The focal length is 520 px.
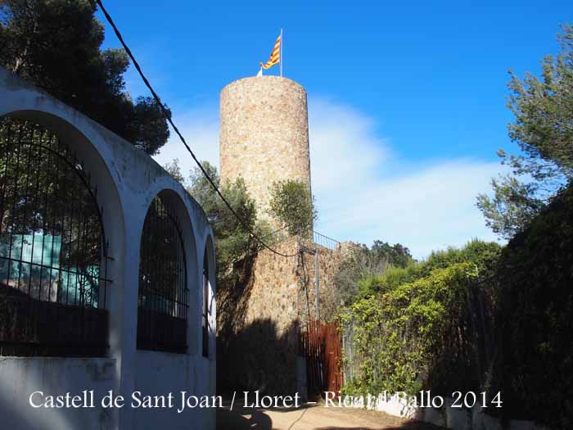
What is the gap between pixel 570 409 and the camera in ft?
16.1

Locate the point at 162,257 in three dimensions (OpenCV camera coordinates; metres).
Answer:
(-1.64, 0.56, 6.89)

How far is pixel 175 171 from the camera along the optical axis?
17.2 m

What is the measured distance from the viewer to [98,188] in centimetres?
517

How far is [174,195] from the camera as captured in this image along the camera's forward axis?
23.1 feet

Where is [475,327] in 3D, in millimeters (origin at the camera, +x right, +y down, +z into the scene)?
(2848, 1693, 7855)

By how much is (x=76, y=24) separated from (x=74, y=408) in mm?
8786

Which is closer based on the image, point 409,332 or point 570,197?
point 570,197

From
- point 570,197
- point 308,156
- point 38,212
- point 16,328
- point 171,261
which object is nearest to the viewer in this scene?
point 16,328

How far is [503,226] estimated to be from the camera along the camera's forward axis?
539 inches

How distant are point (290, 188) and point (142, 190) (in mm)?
14739

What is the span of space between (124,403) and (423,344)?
655 cm

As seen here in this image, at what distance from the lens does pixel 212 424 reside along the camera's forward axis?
816cm

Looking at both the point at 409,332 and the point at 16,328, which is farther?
the point at 409,332

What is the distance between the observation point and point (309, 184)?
23141mm

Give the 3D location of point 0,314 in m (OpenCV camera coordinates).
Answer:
(-2.35, 0.81, 4.27)

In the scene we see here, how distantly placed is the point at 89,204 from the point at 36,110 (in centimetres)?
185

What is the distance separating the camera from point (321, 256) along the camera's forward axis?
53.7 feet

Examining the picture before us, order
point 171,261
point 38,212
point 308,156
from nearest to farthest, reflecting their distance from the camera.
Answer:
1. point 171,261
2. point 38,212
3. point 308,156

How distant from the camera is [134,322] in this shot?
17.3ft

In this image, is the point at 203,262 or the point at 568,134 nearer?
the point at 203,262

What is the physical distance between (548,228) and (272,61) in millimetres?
21741

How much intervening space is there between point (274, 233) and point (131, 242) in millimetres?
13427
